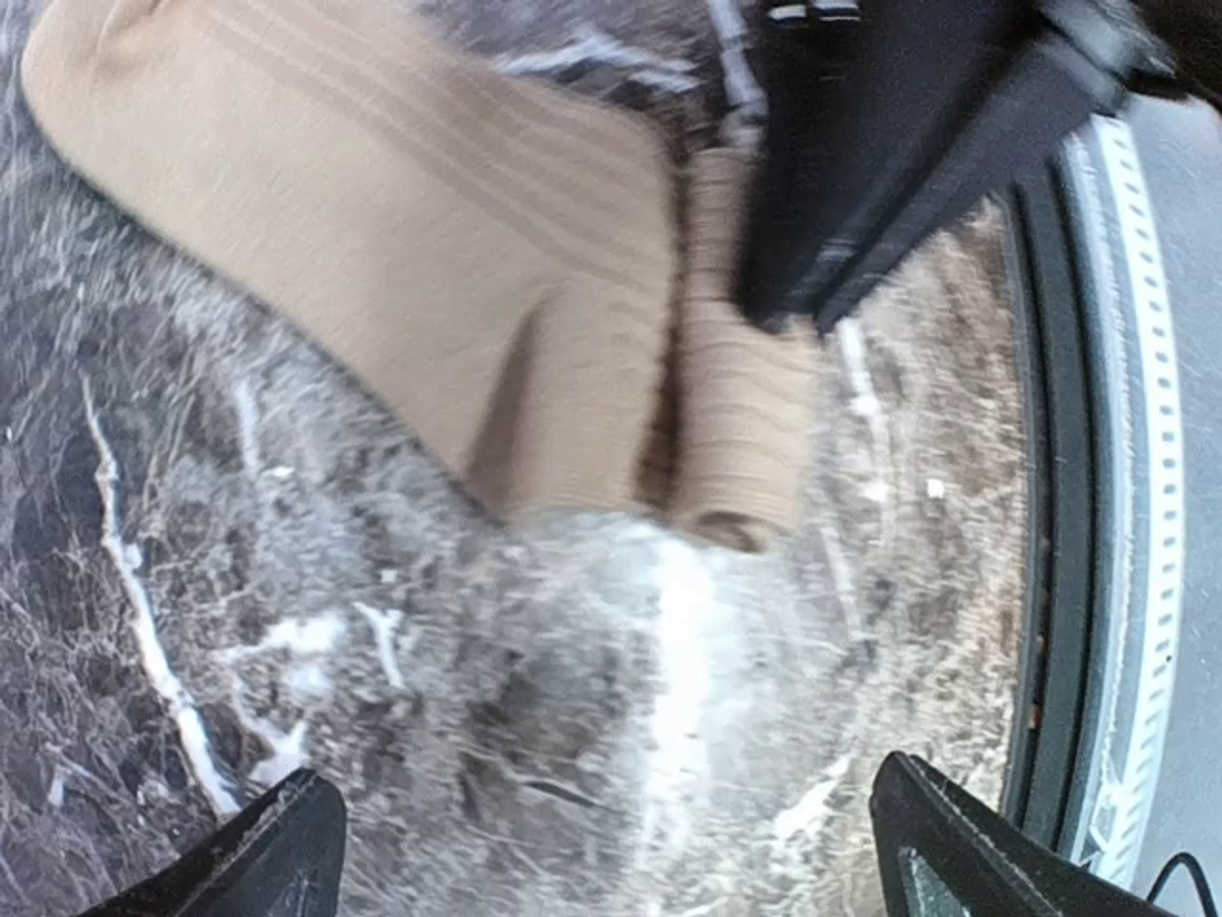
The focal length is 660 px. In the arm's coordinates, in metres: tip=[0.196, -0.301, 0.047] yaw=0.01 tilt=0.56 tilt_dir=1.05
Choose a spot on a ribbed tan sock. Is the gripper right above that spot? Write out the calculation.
Ribbed tan sock: pixel (461, 224)
Going straight down, the gripper lands at: (556, 734)
Error right in the picture ≈ -0.019 m
Error up in the picture ≈ 0.105 m
Picture right, in the arm's axes = (cos(yaw), sin(yaw)) = (cos(0.01), sin(0.01)) = (1.000, 0.010)
Picture up, in the arm's axes = (-sin(yaw), cos(yaw)) = (-0.010, 1.000)
Move = error right × picture right + error up × picture up = -0.019 × (1.000, 0.010) + 0.105 × (-0.010, 1.000) = (-0.020, 0.105) m
Target = tip + move = (0.196, -0.301) + (-0.020, 0.105) = (0.176, -0.196) m
Distance to move = √((-0.020)² + 0.105²) = 0.107 m
Lined up (within 0.02 m)? 0.107 ≥ 0.02, so no
